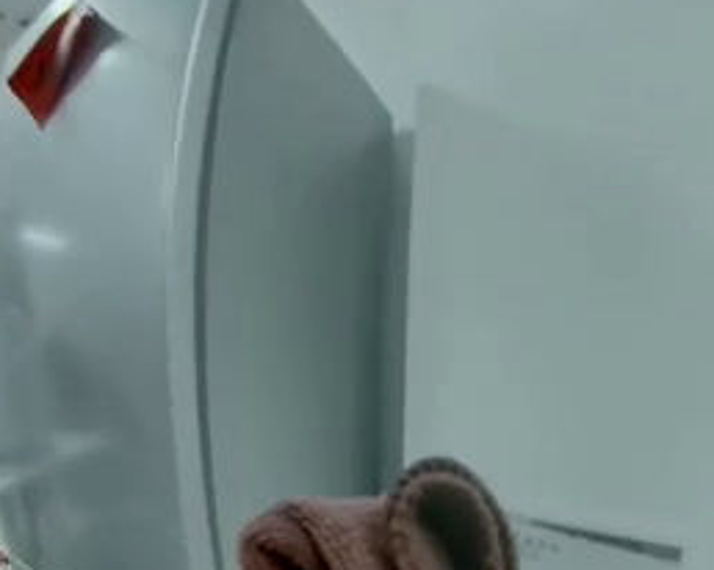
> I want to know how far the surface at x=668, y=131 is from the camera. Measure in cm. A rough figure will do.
42 centimetres
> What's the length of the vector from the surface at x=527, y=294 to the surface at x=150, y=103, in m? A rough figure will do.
0.46 metres
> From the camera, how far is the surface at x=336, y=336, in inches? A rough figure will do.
27 inches
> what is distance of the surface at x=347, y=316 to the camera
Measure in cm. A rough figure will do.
72 centimetres
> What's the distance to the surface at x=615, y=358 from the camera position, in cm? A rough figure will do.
42 centimetres
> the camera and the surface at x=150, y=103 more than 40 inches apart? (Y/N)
N
